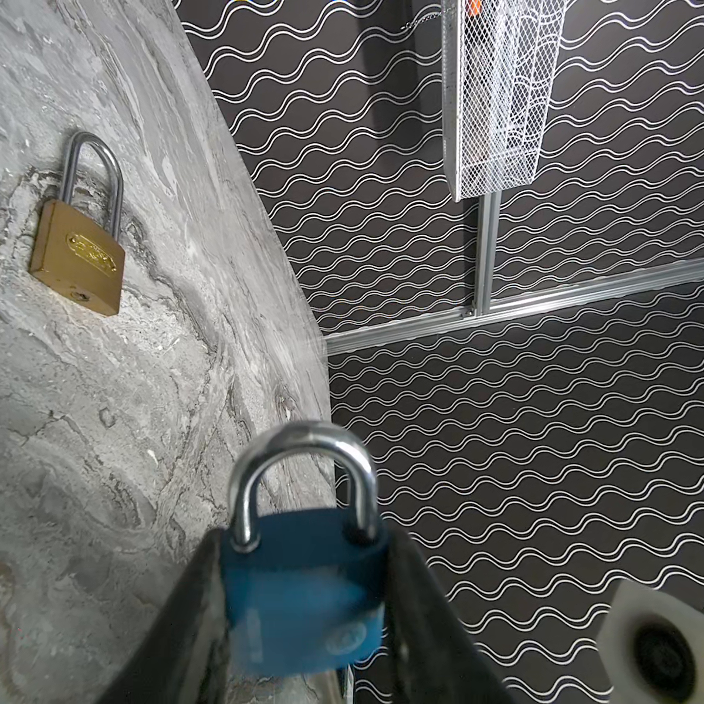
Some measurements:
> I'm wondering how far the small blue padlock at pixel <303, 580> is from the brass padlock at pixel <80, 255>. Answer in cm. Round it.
~22 cm.
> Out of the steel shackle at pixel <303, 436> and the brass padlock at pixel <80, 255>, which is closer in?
The steel shackle.
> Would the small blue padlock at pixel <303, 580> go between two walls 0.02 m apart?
Nope.
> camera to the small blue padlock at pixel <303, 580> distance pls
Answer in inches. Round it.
~3 in.
